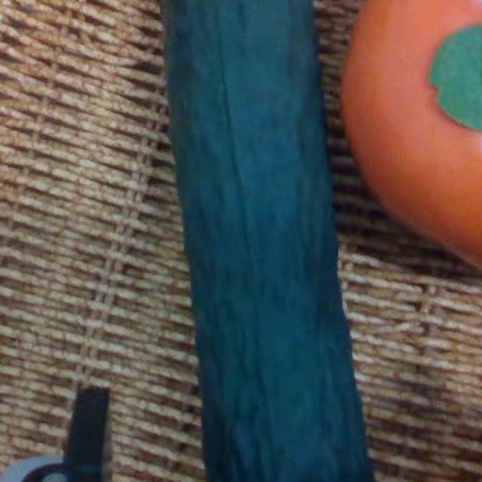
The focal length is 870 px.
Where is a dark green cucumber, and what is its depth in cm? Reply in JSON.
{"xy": [266, 284], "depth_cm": 19.0}
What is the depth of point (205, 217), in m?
0.20
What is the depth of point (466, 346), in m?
0.22
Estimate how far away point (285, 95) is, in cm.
19.9
